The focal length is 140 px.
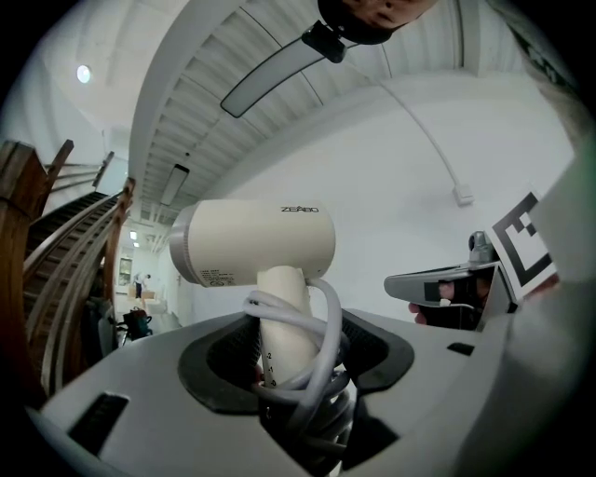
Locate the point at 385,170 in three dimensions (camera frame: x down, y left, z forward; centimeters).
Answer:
(-37.1, -47.8, 64.5)

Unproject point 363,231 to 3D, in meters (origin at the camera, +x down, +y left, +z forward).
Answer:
(-0.039, -0.338, 0.670)

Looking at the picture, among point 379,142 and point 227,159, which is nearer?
point 379,142

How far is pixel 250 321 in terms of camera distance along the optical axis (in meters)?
0.086

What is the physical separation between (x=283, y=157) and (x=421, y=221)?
44.60 inches

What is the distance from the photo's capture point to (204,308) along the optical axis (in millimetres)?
1534

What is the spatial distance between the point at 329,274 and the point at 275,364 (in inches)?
27.33

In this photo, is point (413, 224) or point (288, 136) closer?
point (413, 224)

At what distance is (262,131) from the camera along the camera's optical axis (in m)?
1.286

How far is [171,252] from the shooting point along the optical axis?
0.287 ft

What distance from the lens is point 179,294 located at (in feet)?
7.594

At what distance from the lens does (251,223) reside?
0.326 feet

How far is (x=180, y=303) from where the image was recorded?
2234 mm

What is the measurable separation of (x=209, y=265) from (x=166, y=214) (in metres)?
3.810

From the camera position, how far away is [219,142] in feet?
4.361

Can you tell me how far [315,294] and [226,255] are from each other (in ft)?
2.423

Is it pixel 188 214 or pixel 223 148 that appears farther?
pixel 223 148
